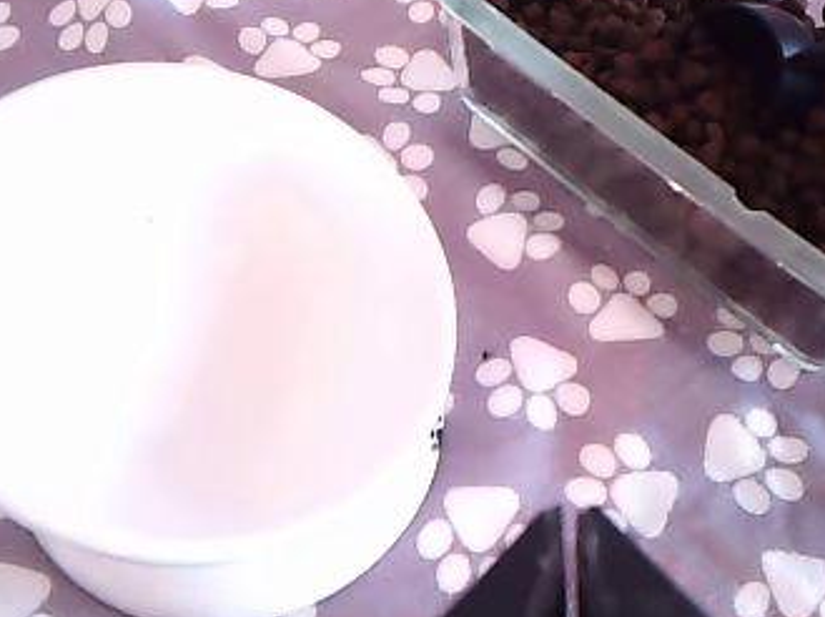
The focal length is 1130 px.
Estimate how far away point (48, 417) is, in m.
0.257
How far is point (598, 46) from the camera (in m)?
0.362
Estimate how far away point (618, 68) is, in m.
0.351
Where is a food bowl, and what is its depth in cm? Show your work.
Location: (161, 312)
Endpoints: (12, 518), (352, 129)
Apparent span = √((352 − 12)² + (518 − 129)²) = 517 px
Actual span ≈ 13.0 cm
Depth = focal length × actual span / apparent span = 1130 × 13.0 / 517 = 28.4 cm
